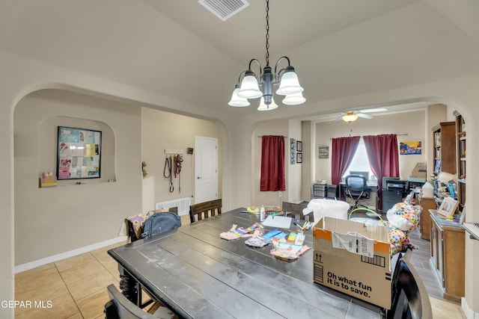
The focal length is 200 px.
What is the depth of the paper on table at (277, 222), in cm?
207.7
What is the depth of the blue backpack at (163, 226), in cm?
192.8
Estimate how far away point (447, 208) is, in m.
2.320
